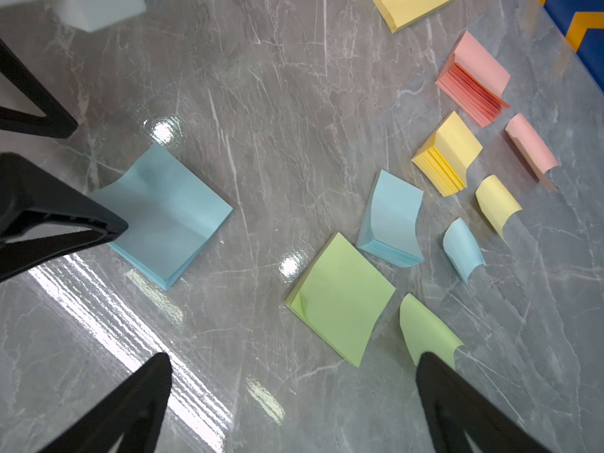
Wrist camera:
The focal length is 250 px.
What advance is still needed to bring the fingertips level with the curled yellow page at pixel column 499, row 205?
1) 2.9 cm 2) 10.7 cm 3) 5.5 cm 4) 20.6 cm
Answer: 4)
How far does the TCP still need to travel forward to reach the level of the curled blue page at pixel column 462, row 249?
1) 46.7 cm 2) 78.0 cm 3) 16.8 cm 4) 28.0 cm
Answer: 3)
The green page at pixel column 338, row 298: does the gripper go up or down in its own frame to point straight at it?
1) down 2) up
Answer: 1)
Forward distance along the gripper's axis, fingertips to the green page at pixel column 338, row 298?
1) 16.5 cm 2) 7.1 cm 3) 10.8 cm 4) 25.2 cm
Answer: 3)
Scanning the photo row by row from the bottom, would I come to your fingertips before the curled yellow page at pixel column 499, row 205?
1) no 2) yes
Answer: 2)
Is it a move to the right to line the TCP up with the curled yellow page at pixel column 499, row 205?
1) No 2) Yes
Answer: 2)
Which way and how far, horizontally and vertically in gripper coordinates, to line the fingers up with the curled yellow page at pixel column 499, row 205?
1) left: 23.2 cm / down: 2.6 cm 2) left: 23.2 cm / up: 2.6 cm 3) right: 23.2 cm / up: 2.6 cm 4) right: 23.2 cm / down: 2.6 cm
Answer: 4)
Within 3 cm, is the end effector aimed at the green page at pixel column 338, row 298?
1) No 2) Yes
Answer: 1)
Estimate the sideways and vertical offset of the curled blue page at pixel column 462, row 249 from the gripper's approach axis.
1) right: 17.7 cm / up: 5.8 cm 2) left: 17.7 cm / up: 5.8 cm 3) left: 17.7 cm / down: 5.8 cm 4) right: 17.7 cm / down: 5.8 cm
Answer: 4)
